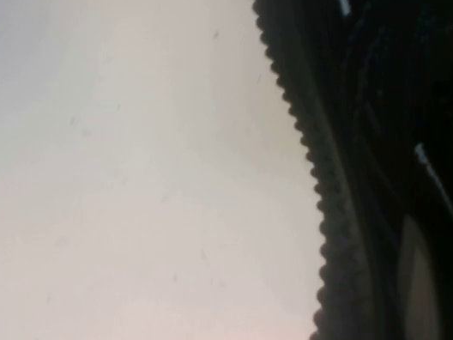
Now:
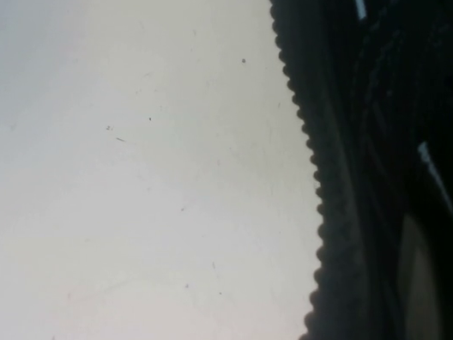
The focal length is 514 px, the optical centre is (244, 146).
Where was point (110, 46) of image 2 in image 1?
[65, 23]
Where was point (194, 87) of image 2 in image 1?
[164, 61]
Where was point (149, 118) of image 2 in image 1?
[118, 101]
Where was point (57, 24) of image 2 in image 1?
[2, 3]
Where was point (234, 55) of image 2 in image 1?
[207, 21]
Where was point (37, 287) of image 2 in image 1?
[11, 295]
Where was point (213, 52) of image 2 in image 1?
[182, 20]
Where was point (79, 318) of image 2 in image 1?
[60, 323]
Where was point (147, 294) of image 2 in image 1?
[132, 291]
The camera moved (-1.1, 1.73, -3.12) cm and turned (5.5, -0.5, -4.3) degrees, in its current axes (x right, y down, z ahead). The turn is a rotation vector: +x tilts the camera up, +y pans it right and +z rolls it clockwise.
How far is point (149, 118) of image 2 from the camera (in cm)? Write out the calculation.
In image 1: (118, 101)
Lens distortion: small
With the camera's turn undone = (118, 101) rotated by (-5.5, 0.5, 4.3) degrees = (125, 141)
Parallax in x = 125 - 149 = -24 px
Pixels from centre = 125 - 244 = -119 px
Depth = (focal length × move right - pixels from centre × move ahead) / parallax = (514 × (-1.1) - (-119) × (-3.12)) / (-24) = (-565.4 - 371.28) / (-24) = -936.68 / (-24) = 39.0 cm
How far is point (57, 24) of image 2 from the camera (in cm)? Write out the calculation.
In image 1: (2, 3)
Lens distortion: small
With the camera's turn undone = (2, 3) rotated by (-5.5, 0.5, 4.3) degrees = (22, 38)
Parallax in x = 22 - 57 = -35 px
Pixels from centre = 22 - 244 = -222 px
Depth = (focal length × move right - pixels from centre × move ahead) / parallax = (514 × (-1.1) - (-222) × (-3.12)) / (-35) = (-565.4 - 692.64) / (-35) = -1258.04 / (-35) = 35.9 cm
